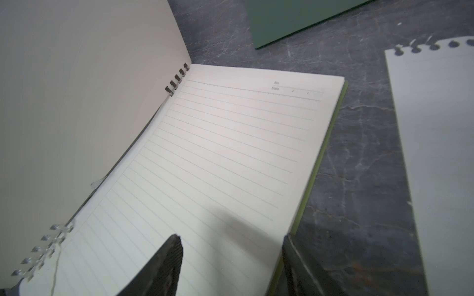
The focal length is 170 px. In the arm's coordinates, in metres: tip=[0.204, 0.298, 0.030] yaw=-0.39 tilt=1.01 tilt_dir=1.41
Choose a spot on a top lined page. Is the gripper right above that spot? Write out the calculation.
Top lined page: at (209, 180)
Spot straight below the gripper: (243, 242)
Offset right in the image ≈ -0.027 m
Offset up in the image ≈ 0.043 m
Image right, in the arm's axes = (cos(yaw), sin(yaw)) = (cos(-0.39), sin(-0.39)) = (0.925, -0.380)
Image up, in the arm's axes = (-sin(yaw), cos(yaw)) = (0.380, 0.925)
Move = offset right × image right + offset up × image up = -0.027 × (0.925, -0.380) + 0.043 × (0.380, 0.925) = (-0.009, 0.050) m
Goal = tip + move = (0.204, 0.298) + (-0.009, 0.050) = (0.195, 0.348) m
Length of the move = √((-0.009)² + 0.050²) = 0.051 m
Lined up (within 0.02 m)? 0.051 ≥ 0.02, so no
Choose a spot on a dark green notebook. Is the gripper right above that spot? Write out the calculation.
Dark green notebook: at (277, 17)
Spot straight below the gripper: (243, 242)
Offset right in the image ≈ 0.050 m
Offset up in the image ≈ 0.216 m
Image right, in the arm's axes = (cos(yaw), sin(yaw)) = (cos(-0.39), sin(-0.39)) = (0.925, -0.380)
Image up, in the arm's axes = (-sin(yaw), cos(yaw)) = (0.380, 0.925)
Move = offset right × image right + offset up × image up = 0.050 × (0.925, -0.380) + 0.216 × (0.380, 0.925) = (0.128, 0.181) m
Goal = tip + move = (0.204, 0.298) + (0.128, 0.181) = (0.332, 0.479) m
Length of the move = √(0.128² + 0.181²) = 0.222 m
Lined up (within 0.02 m)? 0.222 ≥ 0.02, so no
